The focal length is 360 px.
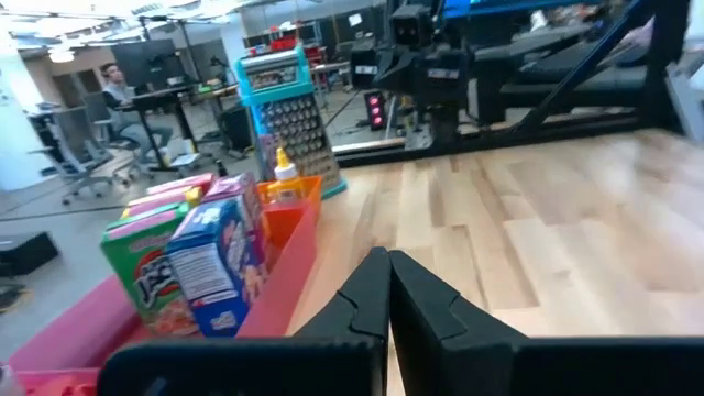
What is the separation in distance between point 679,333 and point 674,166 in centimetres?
33.8

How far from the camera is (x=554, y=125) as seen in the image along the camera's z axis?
69.0 cm

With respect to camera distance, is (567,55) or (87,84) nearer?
(567,55)

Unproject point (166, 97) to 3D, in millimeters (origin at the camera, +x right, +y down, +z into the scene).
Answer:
(-2174, -1199, 4081)

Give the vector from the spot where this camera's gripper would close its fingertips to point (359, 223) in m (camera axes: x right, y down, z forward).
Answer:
(-0.004, 0.013, 0.399)

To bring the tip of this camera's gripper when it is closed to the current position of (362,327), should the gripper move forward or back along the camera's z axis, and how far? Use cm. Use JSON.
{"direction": "back", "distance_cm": 4.8}

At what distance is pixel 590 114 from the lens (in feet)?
2.35

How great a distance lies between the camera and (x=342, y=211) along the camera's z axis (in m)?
0.55

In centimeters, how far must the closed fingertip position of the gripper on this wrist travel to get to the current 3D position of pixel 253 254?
25.2

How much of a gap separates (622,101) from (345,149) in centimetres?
58.5

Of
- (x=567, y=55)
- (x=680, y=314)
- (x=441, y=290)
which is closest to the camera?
(x=441, y=290)

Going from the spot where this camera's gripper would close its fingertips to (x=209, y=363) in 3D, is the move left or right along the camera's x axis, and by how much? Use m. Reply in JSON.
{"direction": "left", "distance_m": 0.025}

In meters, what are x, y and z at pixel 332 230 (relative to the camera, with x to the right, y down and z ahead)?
(-0.032, 0.041, 0.507)

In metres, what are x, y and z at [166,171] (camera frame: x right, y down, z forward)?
(-2.294, -0.368, 4.316)

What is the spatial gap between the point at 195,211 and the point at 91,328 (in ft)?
0.55

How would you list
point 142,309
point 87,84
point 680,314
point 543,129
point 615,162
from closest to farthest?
point 680,314
point 142,309
point 615,162
point 543,129
point 87,84

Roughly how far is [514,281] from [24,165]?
586.0 centimetres

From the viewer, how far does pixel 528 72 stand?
0.87 meters

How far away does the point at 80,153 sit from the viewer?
4139 mm

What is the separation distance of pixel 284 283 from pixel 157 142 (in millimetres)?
4752

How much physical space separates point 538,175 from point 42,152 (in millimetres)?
5683

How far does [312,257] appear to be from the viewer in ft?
1.43

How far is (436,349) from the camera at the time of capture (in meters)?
0.06

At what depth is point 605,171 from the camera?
50.9cm

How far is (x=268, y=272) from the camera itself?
1.216 ft

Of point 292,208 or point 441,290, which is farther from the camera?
point 292,208

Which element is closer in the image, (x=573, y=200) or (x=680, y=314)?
(x=680, y=314)
